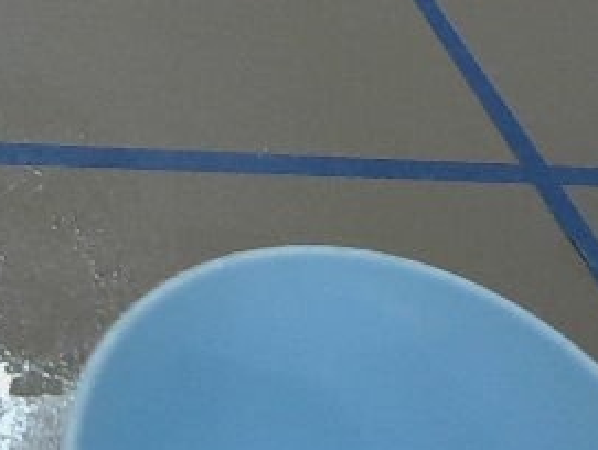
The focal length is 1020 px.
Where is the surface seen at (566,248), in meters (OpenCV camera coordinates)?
(0.080, 0.006, 0.316)

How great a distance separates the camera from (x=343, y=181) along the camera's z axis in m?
0.32

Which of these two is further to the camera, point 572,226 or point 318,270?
point 572,226

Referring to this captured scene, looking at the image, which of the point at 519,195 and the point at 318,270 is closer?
the point at 318,270

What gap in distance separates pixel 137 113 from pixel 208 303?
183mm

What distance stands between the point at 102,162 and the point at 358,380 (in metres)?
0.15

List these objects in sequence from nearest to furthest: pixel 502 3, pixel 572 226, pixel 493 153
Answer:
pixel 572 226, pixel 493 153, pixel 502 3

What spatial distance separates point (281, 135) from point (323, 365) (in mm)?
173

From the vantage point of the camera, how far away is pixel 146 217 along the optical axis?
0.928 feet

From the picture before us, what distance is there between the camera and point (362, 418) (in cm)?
16.9

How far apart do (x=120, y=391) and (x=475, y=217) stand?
199mm

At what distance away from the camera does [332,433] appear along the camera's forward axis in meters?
0.17

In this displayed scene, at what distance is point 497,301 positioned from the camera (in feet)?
0.50

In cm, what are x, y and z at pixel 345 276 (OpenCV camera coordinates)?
(0.7, 0.8, 15.5)

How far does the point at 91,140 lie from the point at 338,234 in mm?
79

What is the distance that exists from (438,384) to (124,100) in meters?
0.19

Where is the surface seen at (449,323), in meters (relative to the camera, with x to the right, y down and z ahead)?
(0.022, 0.014, 0.157)

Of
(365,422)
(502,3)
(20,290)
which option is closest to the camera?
(365,422)

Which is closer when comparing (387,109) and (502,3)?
(387,109)

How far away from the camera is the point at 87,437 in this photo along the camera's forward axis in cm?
12.6

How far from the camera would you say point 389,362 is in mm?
162

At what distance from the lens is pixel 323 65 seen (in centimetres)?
36.9

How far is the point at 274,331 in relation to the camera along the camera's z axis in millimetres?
157
